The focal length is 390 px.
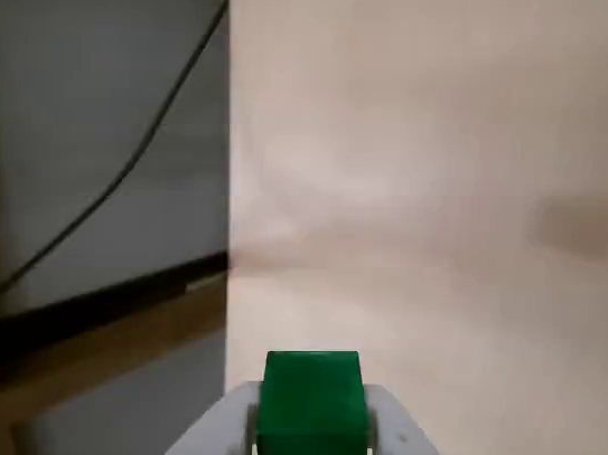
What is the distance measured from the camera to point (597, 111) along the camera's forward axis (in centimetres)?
14.7

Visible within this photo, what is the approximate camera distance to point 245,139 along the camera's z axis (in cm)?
24.2

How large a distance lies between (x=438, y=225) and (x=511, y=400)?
0.08m

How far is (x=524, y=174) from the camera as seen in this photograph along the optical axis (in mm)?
161

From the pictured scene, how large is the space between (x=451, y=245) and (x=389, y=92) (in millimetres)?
74

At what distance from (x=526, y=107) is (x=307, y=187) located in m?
0.10

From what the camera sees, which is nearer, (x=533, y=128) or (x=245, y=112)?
(x=533, y=128)

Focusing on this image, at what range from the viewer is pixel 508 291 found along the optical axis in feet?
0.56

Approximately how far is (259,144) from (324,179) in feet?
0.17

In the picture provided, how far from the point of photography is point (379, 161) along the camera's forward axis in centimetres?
19.4

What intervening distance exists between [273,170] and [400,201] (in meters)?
0.08

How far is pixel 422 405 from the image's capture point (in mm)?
201

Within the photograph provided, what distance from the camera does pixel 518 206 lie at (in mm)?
164

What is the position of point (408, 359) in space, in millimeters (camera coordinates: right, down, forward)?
(53, 68, 202)

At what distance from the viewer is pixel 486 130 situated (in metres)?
0.17

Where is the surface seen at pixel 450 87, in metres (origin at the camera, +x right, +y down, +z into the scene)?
(0.059, -0.056, 0.171)

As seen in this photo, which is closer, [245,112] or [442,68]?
[442,68]

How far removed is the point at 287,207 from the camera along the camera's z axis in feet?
0.76

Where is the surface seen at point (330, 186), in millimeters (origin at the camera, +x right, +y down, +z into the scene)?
(14, -22, 212)

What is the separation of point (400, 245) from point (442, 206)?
0.03m
